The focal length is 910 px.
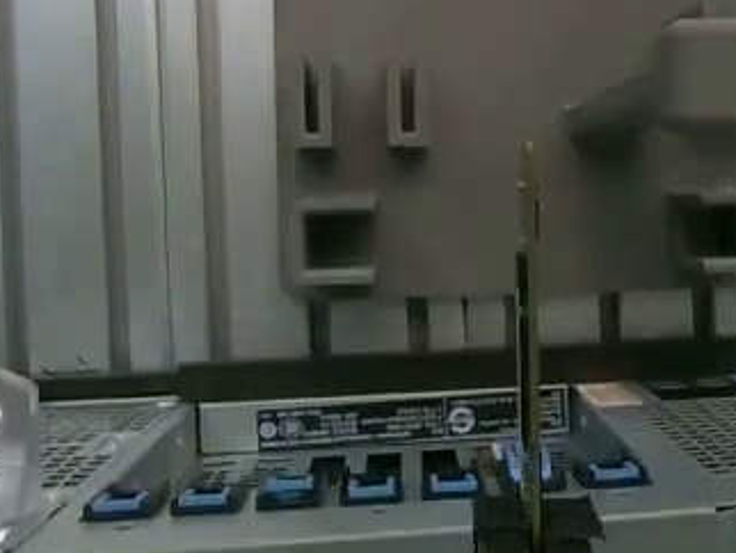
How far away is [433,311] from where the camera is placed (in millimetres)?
372

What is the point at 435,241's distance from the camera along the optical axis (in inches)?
14.35

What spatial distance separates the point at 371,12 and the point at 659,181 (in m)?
0.136

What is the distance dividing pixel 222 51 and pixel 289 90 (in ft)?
0.109

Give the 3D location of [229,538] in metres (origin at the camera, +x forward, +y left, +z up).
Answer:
(0.211, 0.030, -0.058)

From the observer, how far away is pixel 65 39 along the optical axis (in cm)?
36.9

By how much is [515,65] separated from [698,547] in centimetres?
21.3

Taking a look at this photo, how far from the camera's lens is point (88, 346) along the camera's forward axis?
37.7 centimetres

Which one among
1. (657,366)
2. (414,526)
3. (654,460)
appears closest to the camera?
(414,526)

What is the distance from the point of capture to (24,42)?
14.57 inches

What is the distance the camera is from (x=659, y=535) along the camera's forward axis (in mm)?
204

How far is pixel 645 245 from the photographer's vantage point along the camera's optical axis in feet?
1.190

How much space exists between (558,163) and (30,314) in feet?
0.716

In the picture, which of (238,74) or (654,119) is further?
(238,74)

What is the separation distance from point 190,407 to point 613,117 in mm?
191

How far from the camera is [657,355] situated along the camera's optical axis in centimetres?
35.6

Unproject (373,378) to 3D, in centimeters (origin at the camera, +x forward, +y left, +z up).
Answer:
(36.3, -0.3, -3.9)

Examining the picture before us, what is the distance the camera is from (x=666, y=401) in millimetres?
316

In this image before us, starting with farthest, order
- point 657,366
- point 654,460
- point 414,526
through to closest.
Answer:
point 657,366 > point 654,460 > point 414,526

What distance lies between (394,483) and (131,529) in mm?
62

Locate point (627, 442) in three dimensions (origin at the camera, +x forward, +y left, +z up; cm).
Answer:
(26.8, -7.7, -4.9)

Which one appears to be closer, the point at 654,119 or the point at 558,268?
the point at 654,119

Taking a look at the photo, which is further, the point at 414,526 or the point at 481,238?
the point at 481,238
